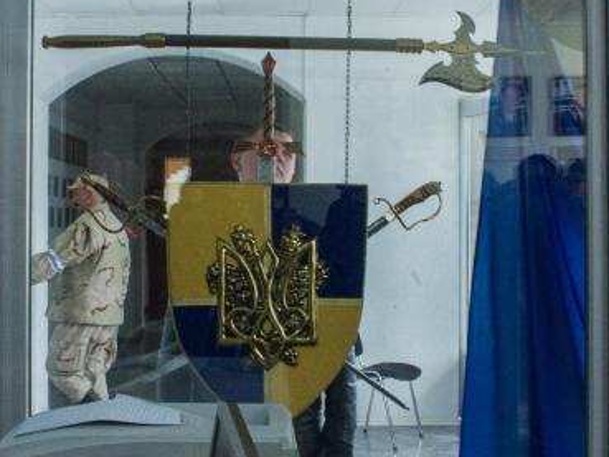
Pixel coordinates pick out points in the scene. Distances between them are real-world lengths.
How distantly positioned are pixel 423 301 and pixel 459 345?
0.41 ft

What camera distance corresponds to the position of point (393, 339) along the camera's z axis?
257 centimetres

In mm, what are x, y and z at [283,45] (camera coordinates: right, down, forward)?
(-49, -412, 2569)

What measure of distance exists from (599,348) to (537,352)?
0.20 m

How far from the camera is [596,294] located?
7.72 ft

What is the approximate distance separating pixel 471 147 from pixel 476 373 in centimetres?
50

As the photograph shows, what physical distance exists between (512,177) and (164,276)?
2.62 feet

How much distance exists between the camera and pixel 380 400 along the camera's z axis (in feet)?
8.42

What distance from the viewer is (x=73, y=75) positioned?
8.33 feet

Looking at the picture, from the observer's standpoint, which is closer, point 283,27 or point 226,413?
point 226,413

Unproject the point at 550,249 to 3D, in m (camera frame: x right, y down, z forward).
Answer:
(0.53, 0.05, 2.50)

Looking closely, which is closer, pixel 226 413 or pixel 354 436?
pixel 226 413

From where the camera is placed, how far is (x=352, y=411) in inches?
102

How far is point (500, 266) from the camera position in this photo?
2.55 m

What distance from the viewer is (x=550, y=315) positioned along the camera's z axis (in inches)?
98.7

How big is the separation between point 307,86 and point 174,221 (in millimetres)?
425

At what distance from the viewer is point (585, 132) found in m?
2.39

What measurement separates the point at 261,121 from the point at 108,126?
0.35m

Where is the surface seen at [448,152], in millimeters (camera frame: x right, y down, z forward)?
(318, -169, 2560)

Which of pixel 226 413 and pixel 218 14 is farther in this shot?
pixel 218 14

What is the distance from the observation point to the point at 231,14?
8.41 feet
